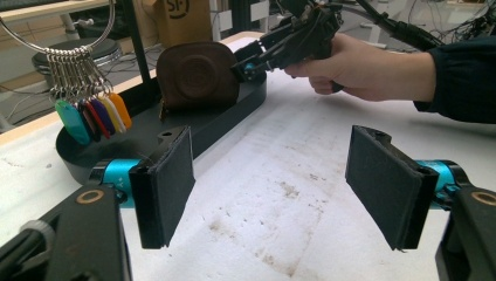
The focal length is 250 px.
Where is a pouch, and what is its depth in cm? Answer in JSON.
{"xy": [194, 76], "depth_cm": 32.3}
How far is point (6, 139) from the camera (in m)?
0.343
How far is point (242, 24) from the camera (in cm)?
136.1
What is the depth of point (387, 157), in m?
0.080
